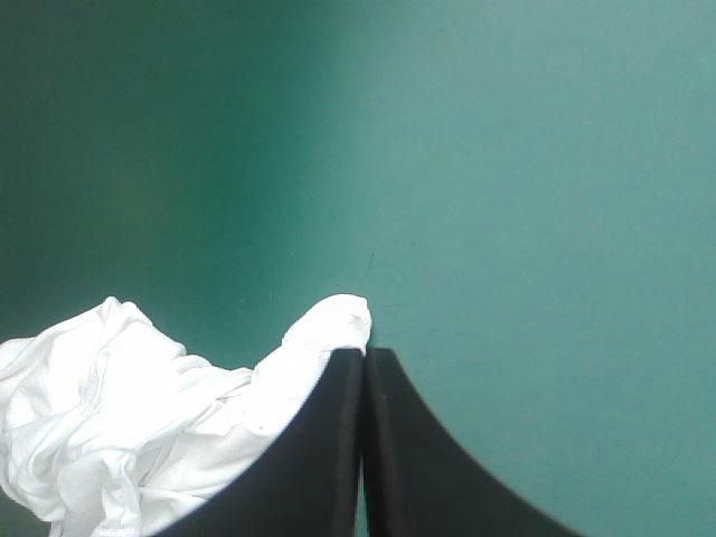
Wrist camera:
[request] Please estimate how far the surface at column 463, row 511 lies from the surface at column 426, row 480. In inches, please.
[reply] About 0.3 in.
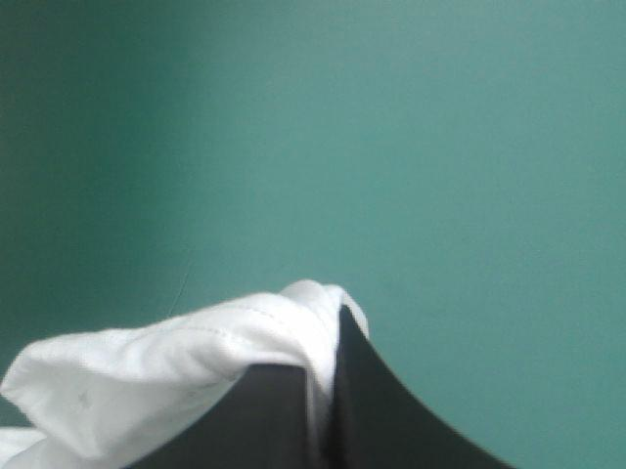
[request] Please estimate how far the surface at column 30, row 24 lies from the surface at column 577, row 141. In inches, please.
[reply] About 14.1 in.
